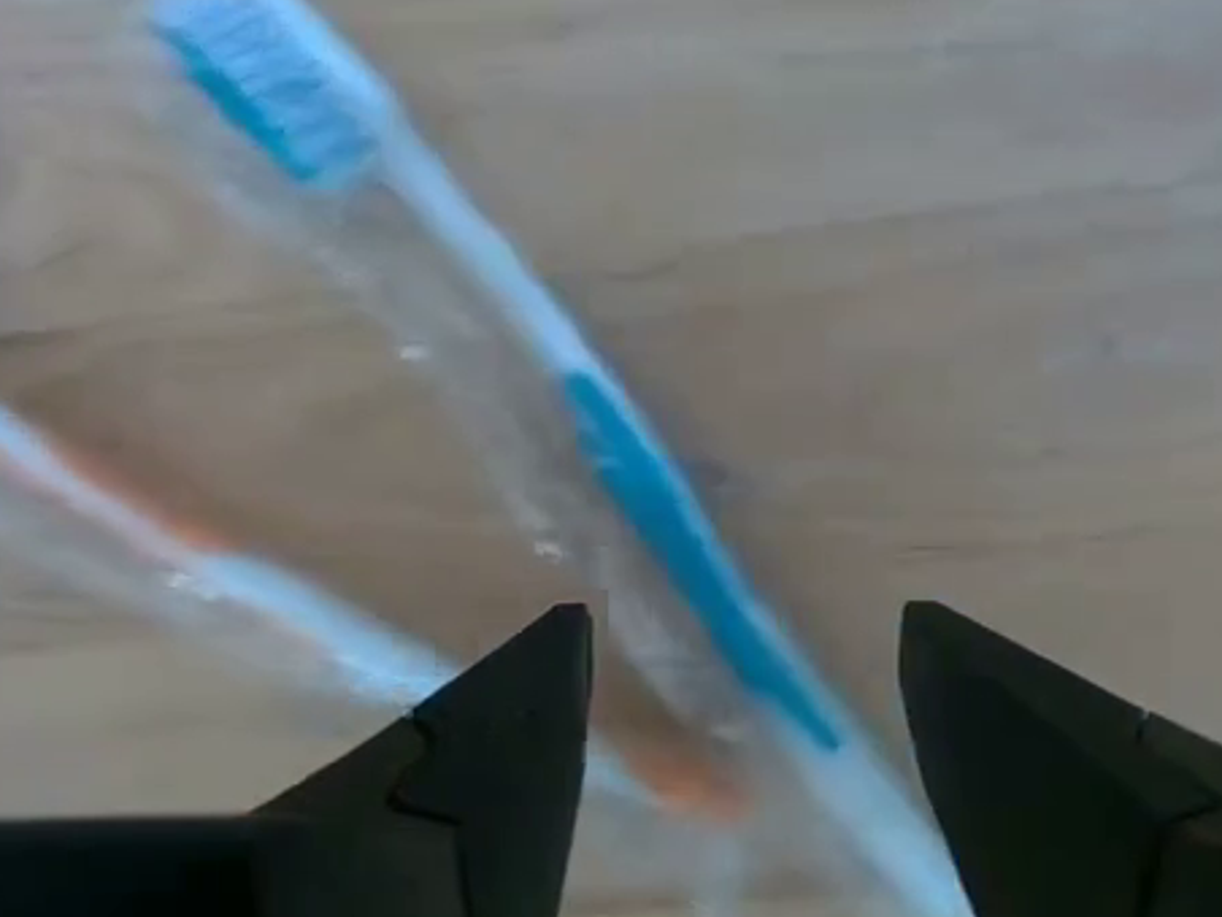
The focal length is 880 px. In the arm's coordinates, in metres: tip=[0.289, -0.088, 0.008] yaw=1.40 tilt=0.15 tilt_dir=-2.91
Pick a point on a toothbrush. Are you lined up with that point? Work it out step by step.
Toothbrush: pixel (269, 63)
Spot straight below the gripper: (736, 585)
Offset right in the picture ≈ -0.067 m
Offset up in the picture ≈ 0.074 m
Picture right, in the arm's axes = (cos(yaw), sin(yaw)) = (cos(1.40), sin(1.40)) = (0.170, 0.985)
Picture up, in the arm's axes = (-sin(yaw), cos(yaw)) = (-0.985, 0.170)
Move = offset right × picture right + offset up × picture up = -0.067 × (0.170, 0.985) + 0.074 × (-0.985, 0.170) = (-0.084, -0.053) m
Goal = tip + move = (0.289, -0.088) + (-0.084, -0.053) = (0.205, -0.141) m
Length of the move = √((-0.084)² + (-0.053)²) = 0.099 m
Lined up (within 0.02 m)? 0.099 ≥ 0.02, so no
